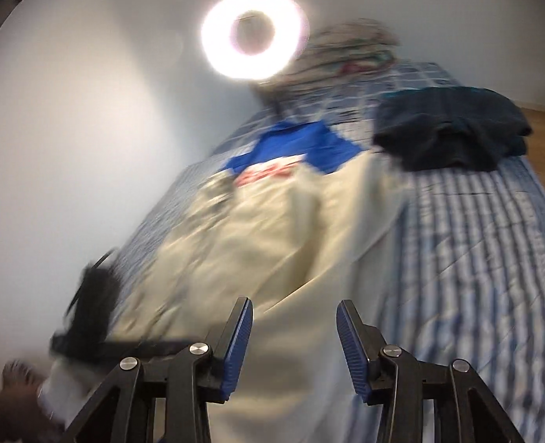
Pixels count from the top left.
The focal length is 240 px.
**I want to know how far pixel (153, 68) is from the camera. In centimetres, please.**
about 60.1 centimetres

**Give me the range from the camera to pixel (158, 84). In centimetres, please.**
about 63.0 centimetres

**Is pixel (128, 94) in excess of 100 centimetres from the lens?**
no

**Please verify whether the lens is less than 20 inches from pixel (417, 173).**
yes

